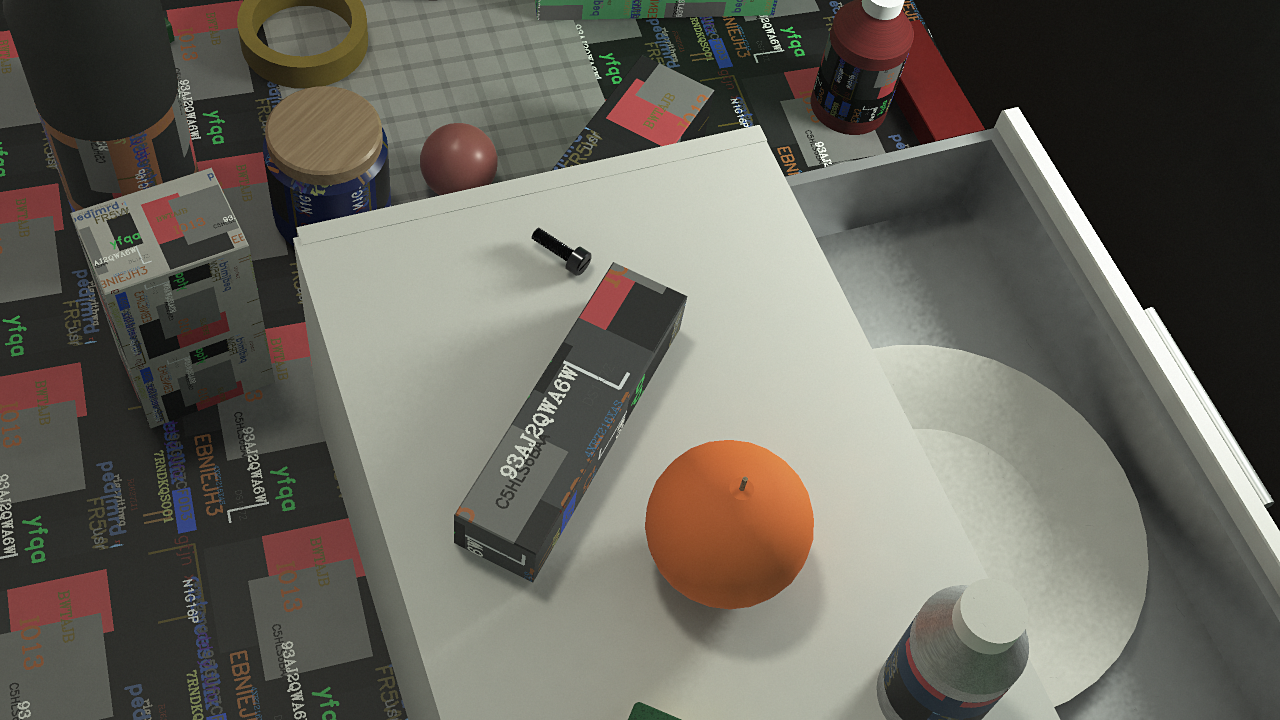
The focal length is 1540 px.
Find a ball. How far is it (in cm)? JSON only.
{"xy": [458, 159], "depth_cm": 109.9}
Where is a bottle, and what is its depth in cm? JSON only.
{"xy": [957, 654], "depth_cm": 67.3}
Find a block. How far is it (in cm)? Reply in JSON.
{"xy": [932, 94], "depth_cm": 122.1}
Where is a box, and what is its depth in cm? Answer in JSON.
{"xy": [569, 423], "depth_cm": 77.5}
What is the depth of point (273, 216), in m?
1.107
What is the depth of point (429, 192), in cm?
114.5
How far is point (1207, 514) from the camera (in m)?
0.869
